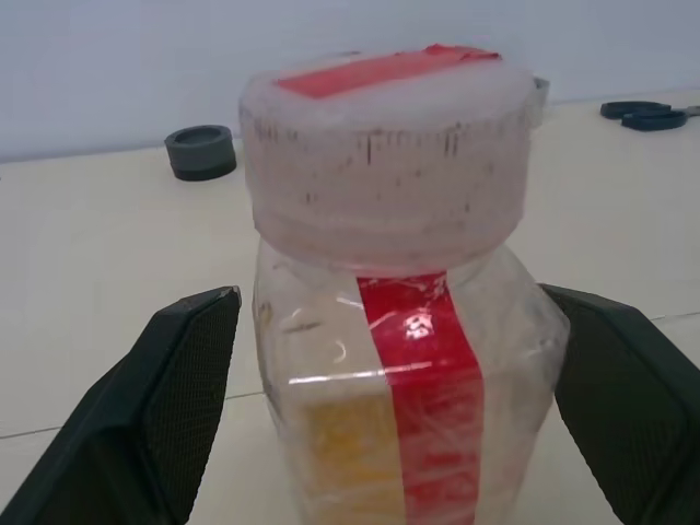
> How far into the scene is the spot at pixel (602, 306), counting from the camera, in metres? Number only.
0.075
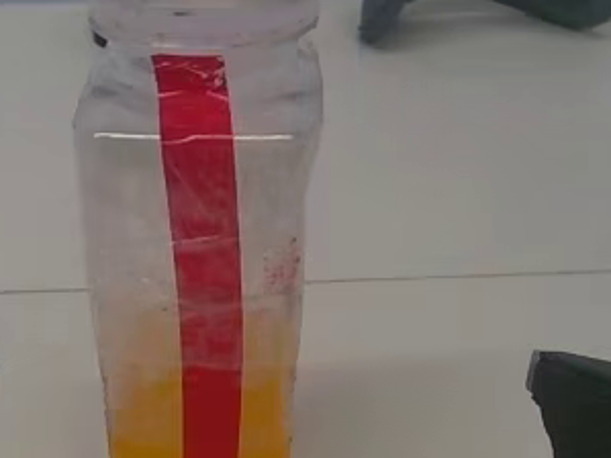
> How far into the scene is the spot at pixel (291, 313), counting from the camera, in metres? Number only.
0.163
